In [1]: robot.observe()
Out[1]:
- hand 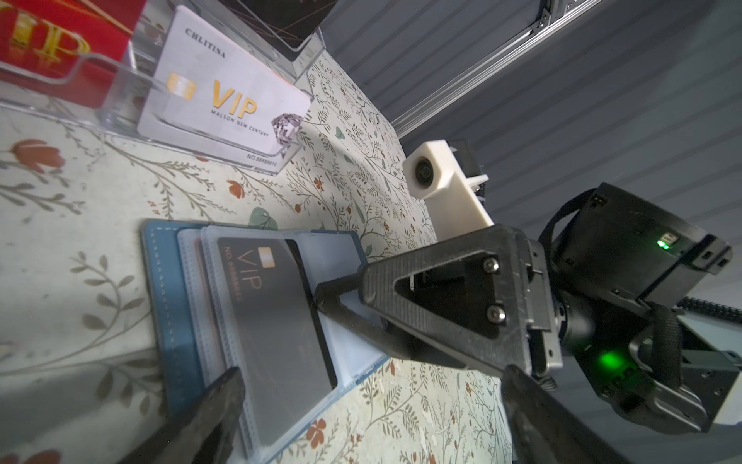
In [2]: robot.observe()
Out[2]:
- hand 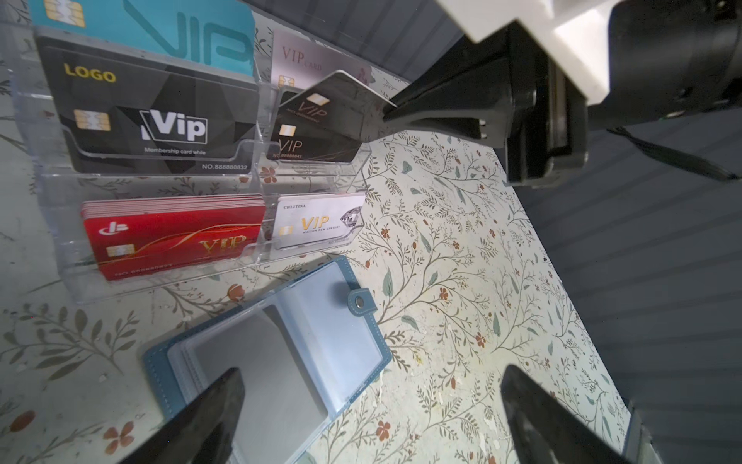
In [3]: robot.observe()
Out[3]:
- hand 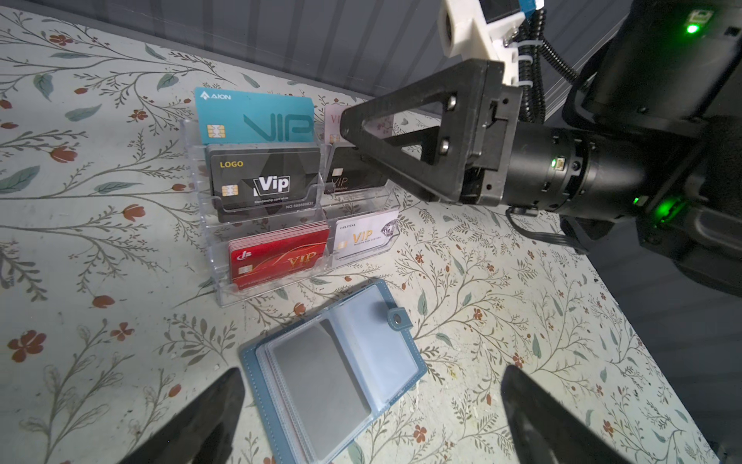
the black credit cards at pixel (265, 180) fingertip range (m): 0.174
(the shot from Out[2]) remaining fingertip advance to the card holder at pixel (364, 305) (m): 0.117
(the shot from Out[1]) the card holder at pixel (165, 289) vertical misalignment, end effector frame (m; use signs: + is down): -0.024
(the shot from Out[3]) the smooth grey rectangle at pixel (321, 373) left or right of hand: left
